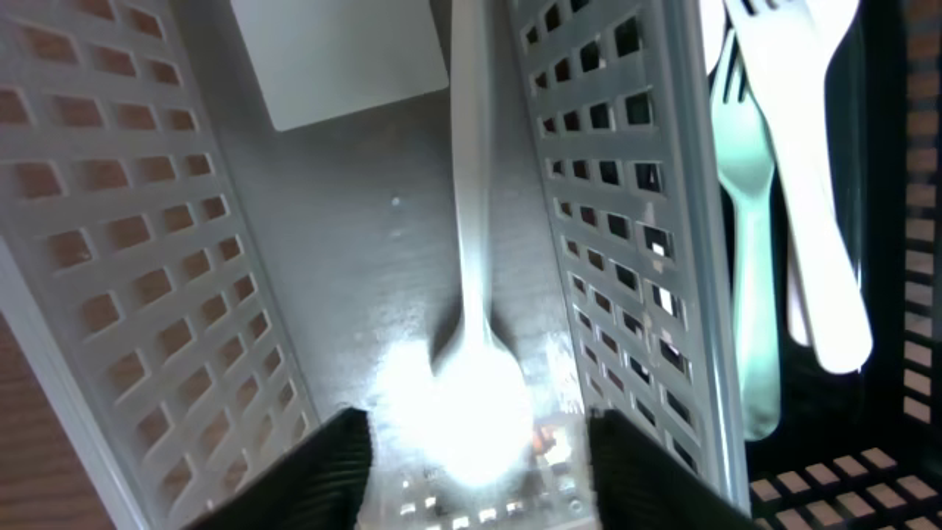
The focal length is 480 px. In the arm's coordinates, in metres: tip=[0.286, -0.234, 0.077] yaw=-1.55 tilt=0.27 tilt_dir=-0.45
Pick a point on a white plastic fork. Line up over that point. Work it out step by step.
White plastic fork: pixel (783, 39)
Where the gripper would land: (442, 306)
Offset right in the image ≈ 0.111 m
Offset up in the image ≈ 0.095 m
Image right, in the arm's axes = (cos(yaw), sin(yaw)) = (cos(-1.55), sin(-1.55)) = (0.021, -1.000)
Image up, in the arm's axes = (-sin(yaw), cos(yaw)) = (1.000, 0.021)
Move = offset right * image right + offset up * image up = 0.111 * (0.021, -1.000) + 0.095 * (1.000, 0.021) = (0.097, -0.109) m
New position = tip + move = (0.286, -0.234) + (0.097, -0.109) = (0.383, -0.343) m
Distance to move = sqrt(0.097^2 + (-0.109)^2) = 0.146 m
Lined up already (within 0.02 m)? 0.146 >= 0.02, so no
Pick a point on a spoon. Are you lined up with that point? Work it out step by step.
Spoon: pixel (486, 417)
Where the gripper would land: (442, 306)
Offset right in the image ≈ 0.018 m
Offset up in the image ≈ -0.047 m
Image right, in the arm's axes = (cos(yaw), sin(yaw)) = (cos(-1.55), sin(-1.55)) = (0.021, -1.000)
Image up, in the arm's axes = (-sin(yaw), cos(yaw)) = (1.000, 0.021)
Move = offset right * image right + offset up * image up = 0.018 * (0.021, -1.000) + (-0.047) * (1.000, 0.021) = (-0.047, -0.019) m
New position = tip + move = (0.286, -0.234) + (-0.047, -0.019) = (0.239, -0.253) m
Distance to move = sqrt((-0.047)^2 + (-0.019)^2) = 0.051 m
Lined up (within 0.02 m)? 0.051 >= 0.02, so no
